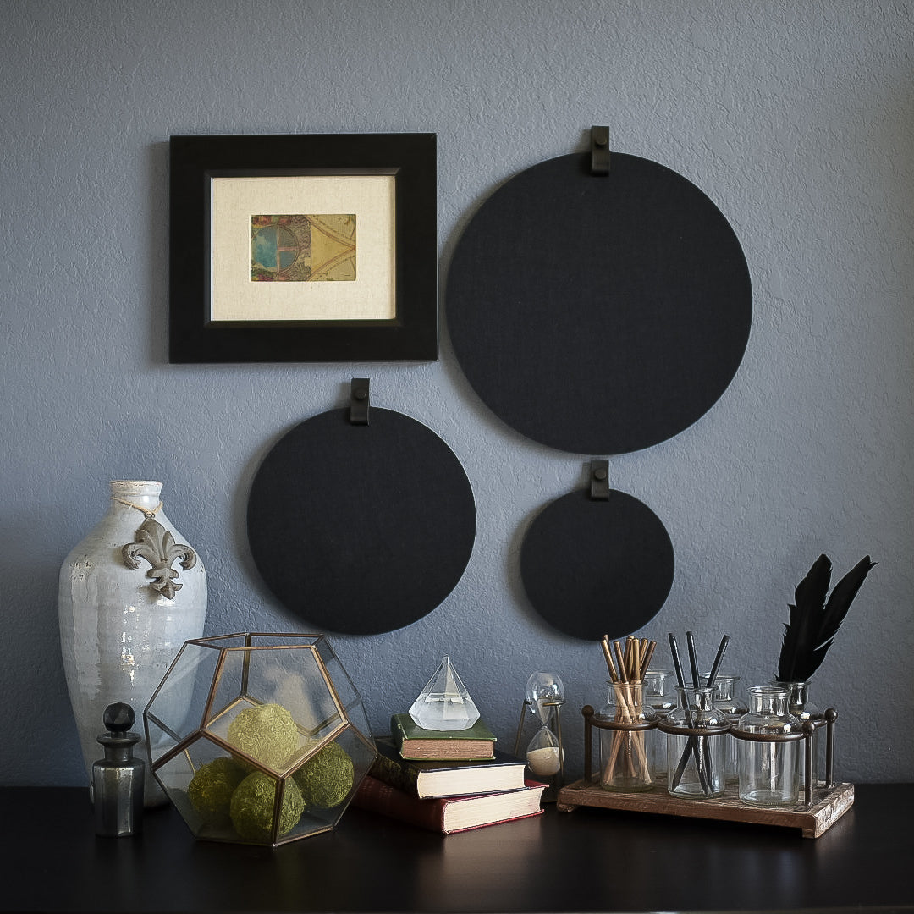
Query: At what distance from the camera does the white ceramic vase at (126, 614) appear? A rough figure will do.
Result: 1.7m
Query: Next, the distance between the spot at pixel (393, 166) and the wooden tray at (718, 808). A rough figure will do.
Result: 0.9m
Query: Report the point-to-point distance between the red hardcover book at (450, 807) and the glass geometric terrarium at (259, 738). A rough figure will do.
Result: 0.2m
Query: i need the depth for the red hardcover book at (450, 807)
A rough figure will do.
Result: 1.6m
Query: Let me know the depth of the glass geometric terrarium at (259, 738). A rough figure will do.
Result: 1.6m
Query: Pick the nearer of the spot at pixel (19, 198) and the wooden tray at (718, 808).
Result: the wooden tray at (718, 808)
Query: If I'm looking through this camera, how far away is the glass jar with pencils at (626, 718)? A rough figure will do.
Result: 1.7m
